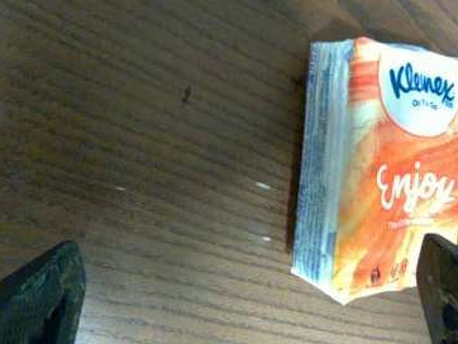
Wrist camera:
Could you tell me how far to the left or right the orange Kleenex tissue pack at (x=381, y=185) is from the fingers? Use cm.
Right by 3.8 centimetres.
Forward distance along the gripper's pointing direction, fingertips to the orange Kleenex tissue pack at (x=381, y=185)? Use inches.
Approx. 1.0 inches.
